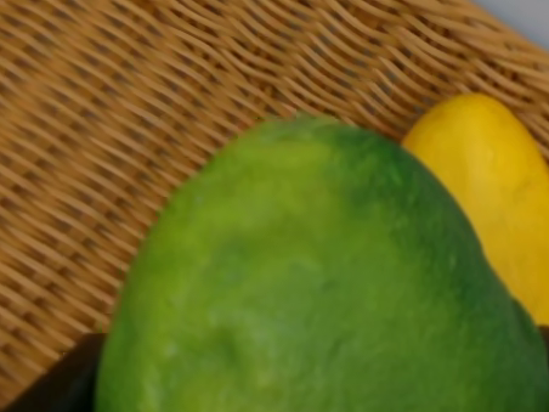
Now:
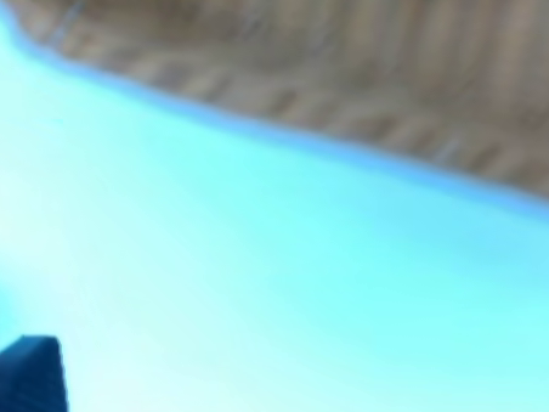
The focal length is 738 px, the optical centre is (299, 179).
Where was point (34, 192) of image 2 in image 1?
out of view
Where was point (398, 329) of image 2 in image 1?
out of view
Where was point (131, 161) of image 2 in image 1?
out of view
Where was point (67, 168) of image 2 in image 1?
out of view
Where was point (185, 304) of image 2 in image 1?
out of view
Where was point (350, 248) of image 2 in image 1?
out of view
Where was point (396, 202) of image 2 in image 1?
out of view
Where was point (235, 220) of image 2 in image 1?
out of view
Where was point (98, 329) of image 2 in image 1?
out of view
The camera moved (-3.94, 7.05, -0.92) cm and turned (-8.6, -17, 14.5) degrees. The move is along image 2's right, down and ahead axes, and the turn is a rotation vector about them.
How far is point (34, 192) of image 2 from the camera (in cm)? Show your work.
In image 1: out of view, so can't triangulate
Estimated depth ≈ 27.0 cm
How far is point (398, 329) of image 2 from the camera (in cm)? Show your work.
In image 1: out of view, so can't triangulate
Estimated depth ≈ 25.8 cm
